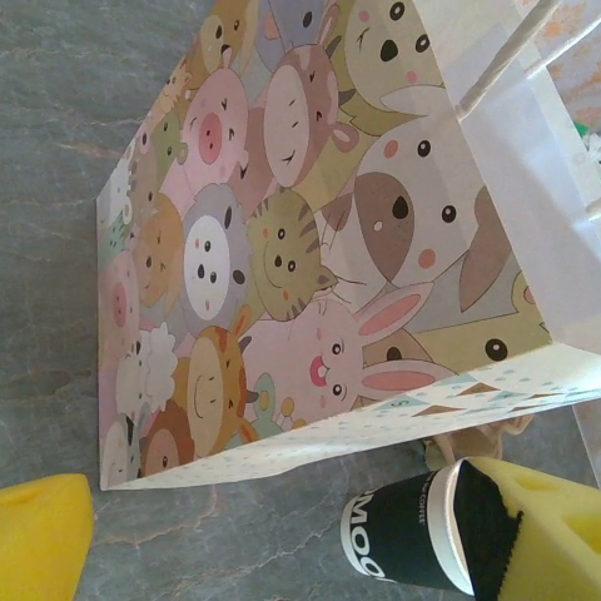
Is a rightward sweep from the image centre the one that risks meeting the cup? yes
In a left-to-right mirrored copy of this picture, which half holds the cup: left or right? left
